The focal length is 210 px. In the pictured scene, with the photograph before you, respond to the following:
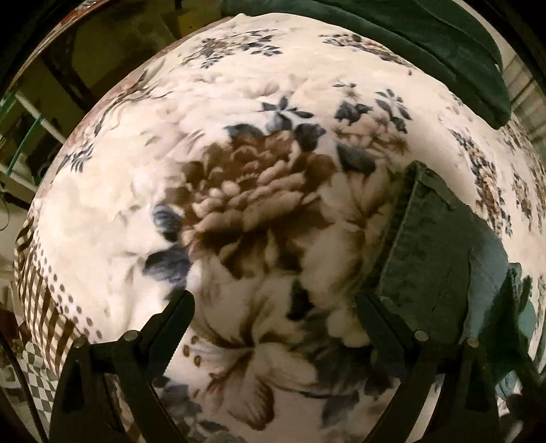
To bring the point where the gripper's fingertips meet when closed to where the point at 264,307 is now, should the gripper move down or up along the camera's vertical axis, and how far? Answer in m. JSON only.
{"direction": "down", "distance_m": 0.026}

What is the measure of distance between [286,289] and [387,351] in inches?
3.97

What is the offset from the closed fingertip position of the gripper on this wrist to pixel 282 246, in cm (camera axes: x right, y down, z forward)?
(0.6, -2.1, 3.8)

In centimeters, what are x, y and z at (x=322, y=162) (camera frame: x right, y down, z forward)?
(4.4, -6.4, 18.5)

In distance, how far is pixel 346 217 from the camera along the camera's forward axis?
0.178m

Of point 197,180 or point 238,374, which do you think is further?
point 197,180

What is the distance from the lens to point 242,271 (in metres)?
0.164

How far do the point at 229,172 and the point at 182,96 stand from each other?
157 mm

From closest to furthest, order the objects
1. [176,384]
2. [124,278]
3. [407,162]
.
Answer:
[176,384]
[124,278]
[407,162]

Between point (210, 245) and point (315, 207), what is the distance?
95 mm

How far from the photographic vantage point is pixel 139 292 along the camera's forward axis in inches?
6.10

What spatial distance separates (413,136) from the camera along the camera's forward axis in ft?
0.670

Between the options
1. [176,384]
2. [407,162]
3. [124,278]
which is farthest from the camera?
[407,162]

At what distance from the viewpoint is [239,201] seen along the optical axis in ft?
0.579

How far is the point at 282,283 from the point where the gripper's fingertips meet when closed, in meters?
0.034

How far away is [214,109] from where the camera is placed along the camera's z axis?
208 millimetres

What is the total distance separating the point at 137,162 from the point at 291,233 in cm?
18.6

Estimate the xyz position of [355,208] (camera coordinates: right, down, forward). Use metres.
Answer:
(0.073, -0.021, 0.180)

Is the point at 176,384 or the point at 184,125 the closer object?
the point at 176,384

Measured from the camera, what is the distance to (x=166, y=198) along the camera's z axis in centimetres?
17.7

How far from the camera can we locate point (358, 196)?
0.182 meters

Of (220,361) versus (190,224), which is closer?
(220,361)

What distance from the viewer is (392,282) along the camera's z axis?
5.78 inches

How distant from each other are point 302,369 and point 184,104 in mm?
318

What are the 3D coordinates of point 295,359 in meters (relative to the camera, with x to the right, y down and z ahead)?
(0.016, 0.105, 0.147)

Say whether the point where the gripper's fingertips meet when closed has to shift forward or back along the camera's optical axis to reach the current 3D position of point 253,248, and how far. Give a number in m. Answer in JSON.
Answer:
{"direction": "forward", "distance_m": 0.038}

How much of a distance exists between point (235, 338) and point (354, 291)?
4.19 inches
